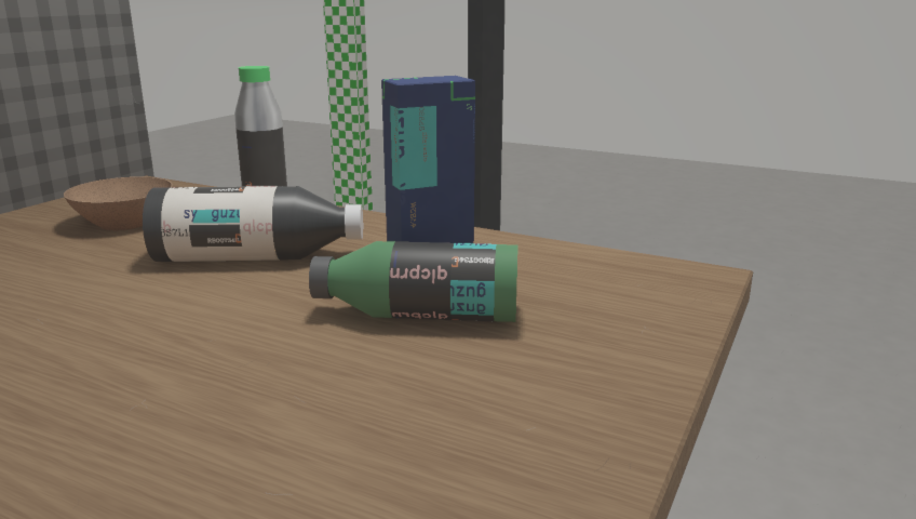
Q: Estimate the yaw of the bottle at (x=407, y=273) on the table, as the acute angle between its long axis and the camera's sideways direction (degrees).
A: 4
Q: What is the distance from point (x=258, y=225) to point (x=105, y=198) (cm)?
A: 25
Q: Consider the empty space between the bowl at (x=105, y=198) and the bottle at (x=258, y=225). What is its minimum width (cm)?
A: 5
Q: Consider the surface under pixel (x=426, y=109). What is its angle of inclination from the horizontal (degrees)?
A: 90
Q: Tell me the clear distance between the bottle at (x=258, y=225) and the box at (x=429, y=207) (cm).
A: 5
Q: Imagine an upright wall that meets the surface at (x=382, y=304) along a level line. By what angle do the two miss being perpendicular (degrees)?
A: 72
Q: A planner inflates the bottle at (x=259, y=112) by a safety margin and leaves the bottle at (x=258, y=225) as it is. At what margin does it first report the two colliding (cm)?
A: 10
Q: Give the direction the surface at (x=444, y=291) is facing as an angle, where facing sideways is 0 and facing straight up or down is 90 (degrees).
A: 7
